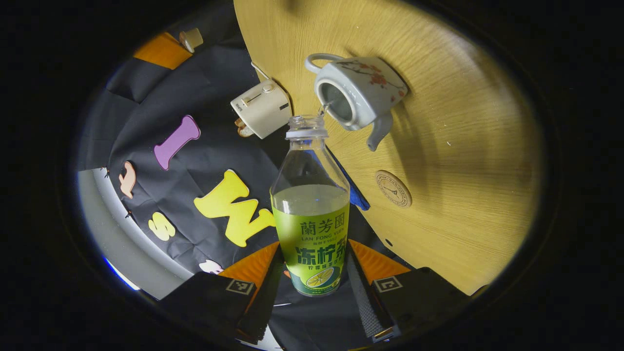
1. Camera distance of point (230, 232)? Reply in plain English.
Along the camera's viewing axis, point (230, 232) is 621 mm out.
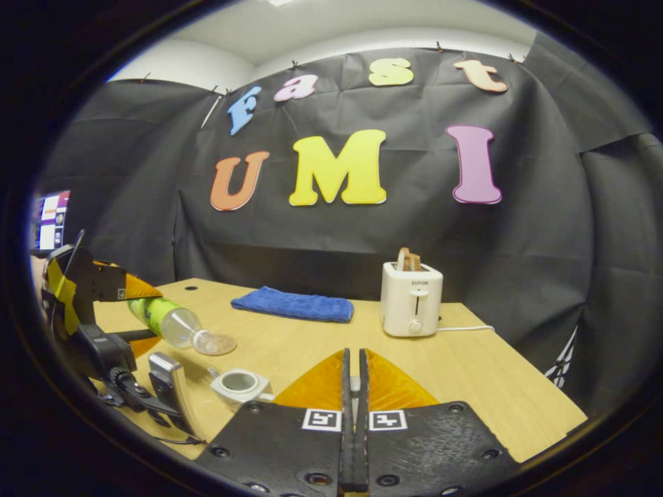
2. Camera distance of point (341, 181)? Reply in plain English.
Along the camera's viewing axis, point (341, 181) is 729 mm out.
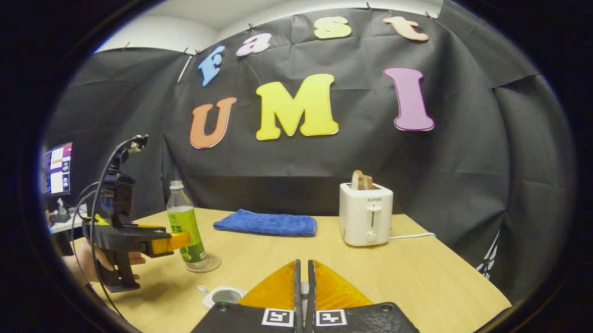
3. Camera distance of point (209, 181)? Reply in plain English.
Along the camera's viewing axis, point (209, 181) is 831 mm out.
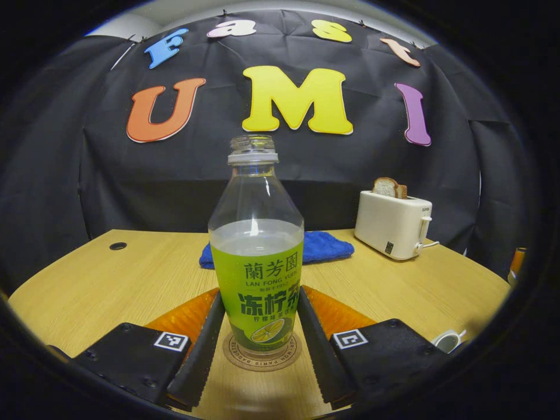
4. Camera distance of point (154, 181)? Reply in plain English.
Along the camera's viewing axis, point (154, 181) is 466 mm out.
